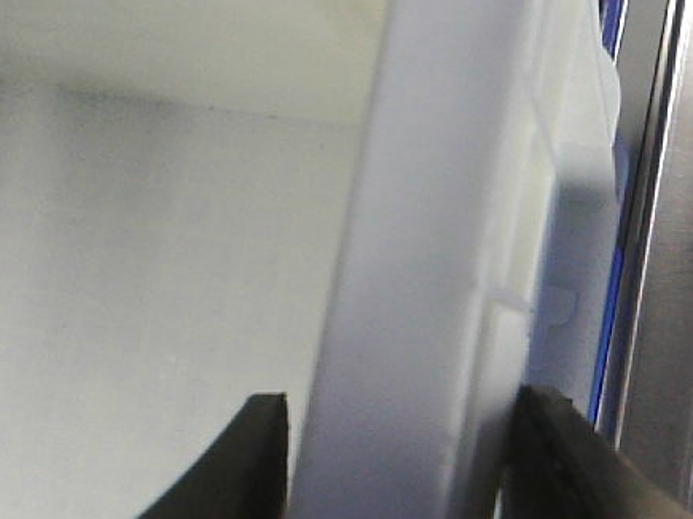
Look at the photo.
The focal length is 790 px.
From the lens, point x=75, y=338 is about 34.1 centimetres away.
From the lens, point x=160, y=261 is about 33.6 centimetres away.
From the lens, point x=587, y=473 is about 9.2 centimetres away.
